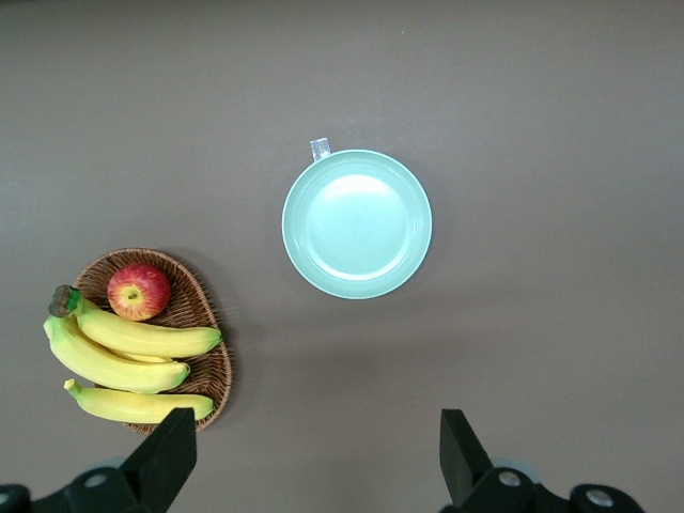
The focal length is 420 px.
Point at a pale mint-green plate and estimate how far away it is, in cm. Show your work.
Position in the image: (357, 216)
Edge pixels: (282, 224), (431, 224)
Size in pixels = 431 - 282 = 149 px
Physical size ≈ 19.7 cm
Depth = focal length · physical size / size in pixels = 420 · 19.7 / 149 = 55.5 cm
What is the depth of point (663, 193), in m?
0.545
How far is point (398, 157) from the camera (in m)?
0.558
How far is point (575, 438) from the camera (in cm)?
59.0
